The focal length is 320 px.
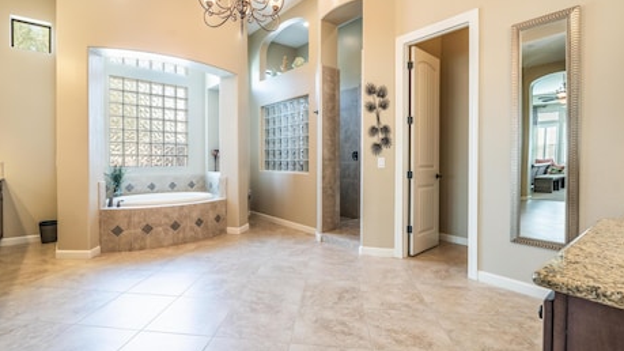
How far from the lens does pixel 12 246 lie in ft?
13.3

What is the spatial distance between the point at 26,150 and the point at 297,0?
14.6ft

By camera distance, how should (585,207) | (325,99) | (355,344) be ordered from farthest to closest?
(325,99), (585,207), (355,344)

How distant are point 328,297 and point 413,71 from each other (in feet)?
8.63

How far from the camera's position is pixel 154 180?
550 centimetres

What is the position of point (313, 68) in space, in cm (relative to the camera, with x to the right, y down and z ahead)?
(1, -166, 486)

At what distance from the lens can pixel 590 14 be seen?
2348 mm

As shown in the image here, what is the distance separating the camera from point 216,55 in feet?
14.6

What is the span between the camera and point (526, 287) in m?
2.77

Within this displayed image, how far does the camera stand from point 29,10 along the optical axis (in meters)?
4.10

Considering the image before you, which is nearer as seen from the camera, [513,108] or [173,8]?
[513,108]

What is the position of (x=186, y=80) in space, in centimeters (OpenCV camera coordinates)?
(-238, -180, 589)

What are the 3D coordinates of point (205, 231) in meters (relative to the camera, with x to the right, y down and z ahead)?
(-1.54, 0.81, 4.57)

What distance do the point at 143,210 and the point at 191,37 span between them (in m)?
2.35

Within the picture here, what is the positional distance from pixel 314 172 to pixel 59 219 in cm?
331

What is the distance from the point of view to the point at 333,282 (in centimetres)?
302

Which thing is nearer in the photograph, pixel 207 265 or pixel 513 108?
pixel 513 108

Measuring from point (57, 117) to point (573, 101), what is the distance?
4.98 meters

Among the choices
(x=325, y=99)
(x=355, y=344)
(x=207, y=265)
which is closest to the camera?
(x=355, y=344)

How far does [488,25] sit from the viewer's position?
2.91m

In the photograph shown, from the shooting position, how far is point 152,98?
18.1ft

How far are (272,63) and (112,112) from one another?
3.08 m

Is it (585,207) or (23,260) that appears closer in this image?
(585,207)
